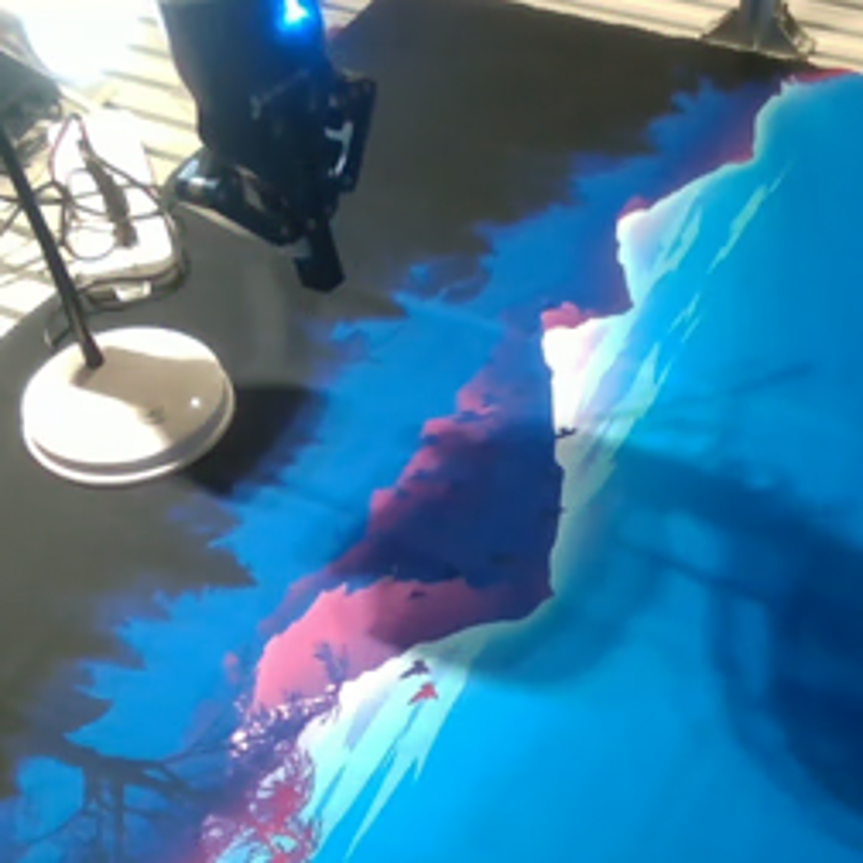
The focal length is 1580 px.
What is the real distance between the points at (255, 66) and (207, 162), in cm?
5.4
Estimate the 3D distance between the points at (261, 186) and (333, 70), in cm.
6.7
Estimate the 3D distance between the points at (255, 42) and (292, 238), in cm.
11.4
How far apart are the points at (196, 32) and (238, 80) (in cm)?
2.7
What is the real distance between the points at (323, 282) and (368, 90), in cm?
10.0
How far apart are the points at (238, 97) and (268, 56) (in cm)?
3.0
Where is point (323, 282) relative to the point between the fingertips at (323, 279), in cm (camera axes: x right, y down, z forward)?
0.2, 0.5, -1.5
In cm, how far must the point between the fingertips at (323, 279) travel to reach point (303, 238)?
3.6
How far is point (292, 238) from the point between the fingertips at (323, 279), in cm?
4.2
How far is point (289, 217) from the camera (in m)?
0.795
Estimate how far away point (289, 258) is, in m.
0.821
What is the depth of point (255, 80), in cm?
72.4
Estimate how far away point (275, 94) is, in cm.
75.7
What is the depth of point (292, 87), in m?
0.764
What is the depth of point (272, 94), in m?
0.756
